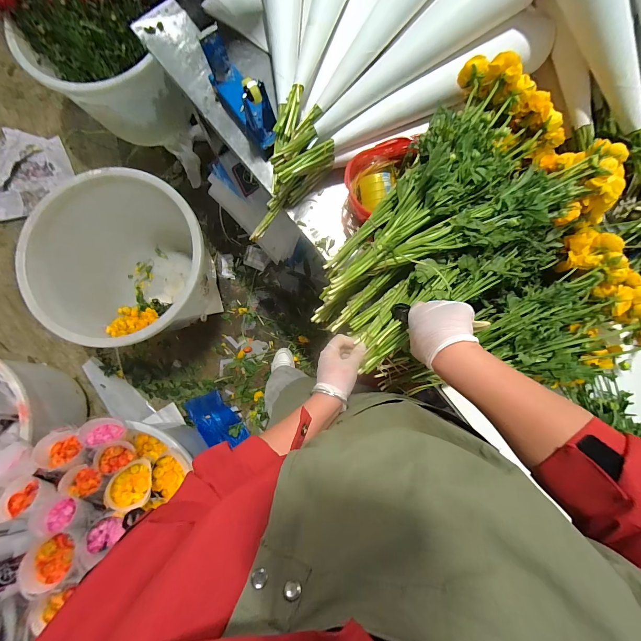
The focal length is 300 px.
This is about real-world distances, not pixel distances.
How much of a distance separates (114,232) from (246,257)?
0.536 m

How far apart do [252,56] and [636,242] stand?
898mm

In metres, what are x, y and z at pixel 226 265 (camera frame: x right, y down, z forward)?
(-0.448, -0.261, 1.427)

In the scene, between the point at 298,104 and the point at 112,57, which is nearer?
the point at 298,104

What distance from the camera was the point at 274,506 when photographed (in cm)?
20.1

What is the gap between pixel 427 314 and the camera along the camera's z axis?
1.264 ft

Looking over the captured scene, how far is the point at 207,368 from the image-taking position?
1359mm

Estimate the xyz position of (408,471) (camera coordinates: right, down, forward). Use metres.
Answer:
(0.064, 0.109, 0.216)

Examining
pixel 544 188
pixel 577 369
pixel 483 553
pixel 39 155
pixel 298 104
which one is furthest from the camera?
pixel 39 155

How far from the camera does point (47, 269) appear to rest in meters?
1.032

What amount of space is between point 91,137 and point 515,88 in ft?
5.960

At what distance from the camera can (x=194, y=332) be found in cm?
138.3

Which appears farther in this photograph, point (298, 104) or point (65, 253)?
point (65, 253)

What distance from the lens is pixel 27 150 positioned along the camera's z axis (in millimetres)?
1458

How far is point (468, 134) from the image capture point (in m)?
0.460

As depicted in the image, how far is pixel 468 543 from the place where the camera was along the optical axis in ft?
0.559

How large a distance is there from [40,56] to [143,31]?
88.0cm

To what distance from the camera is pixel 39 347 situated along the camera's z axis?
4.610 ft

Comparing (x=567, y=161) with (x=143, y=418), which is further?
(x=143, y=418)

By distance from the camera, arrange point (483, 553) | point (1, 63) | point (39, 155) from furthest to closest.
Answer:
point (1, 63)
point (39, 155)
point (483, 553)

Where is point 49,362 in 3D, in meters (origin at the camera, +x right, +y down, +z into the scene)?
(-1.277, 0.196, 1.411)

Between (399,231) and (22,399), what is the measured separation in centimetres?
129.6

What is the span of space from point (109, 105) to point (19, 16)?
331 millimetres
